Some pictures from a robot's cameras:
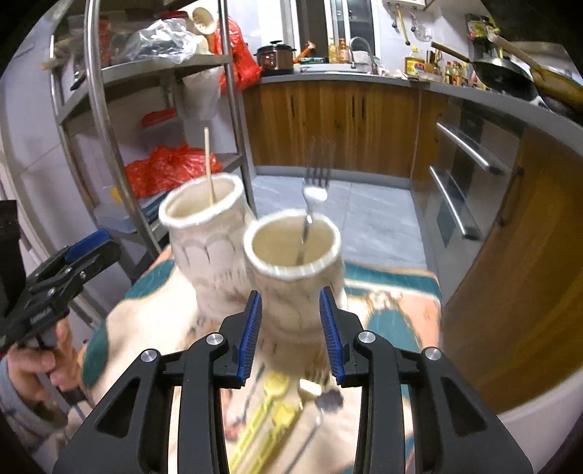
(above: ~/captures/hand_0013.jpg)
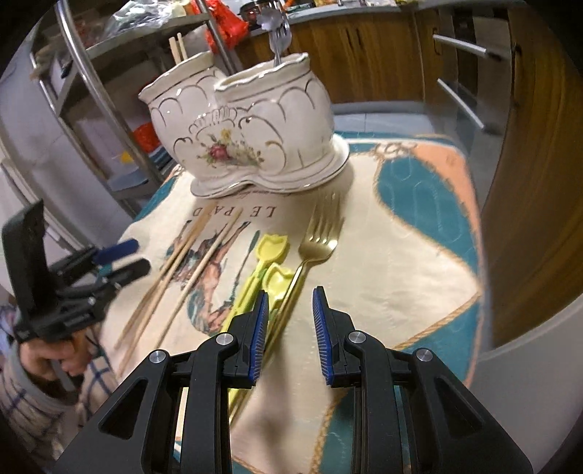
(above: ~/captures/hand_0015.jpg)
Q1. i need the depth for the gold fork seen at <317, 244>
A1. I'd estimate 16.7 cm.

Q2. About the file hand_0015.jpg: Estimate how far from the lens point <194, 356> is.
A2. Its depth is about 7.2 cm.

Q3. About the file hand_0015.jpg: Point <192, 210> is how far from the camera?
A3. Looks like 25.2 cm.

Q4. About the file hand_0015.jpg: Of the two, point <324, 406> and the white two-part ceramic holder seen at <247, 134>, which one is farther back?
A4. My answer is the white two-part ceramic holder seen at <247, 134>.

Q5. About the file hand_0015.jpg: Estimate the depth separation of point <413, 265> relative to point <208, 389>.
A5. It's 8.0 cm deeper.

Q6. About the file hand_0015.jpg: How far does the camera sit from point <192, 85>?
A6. 14.0 cm or so.

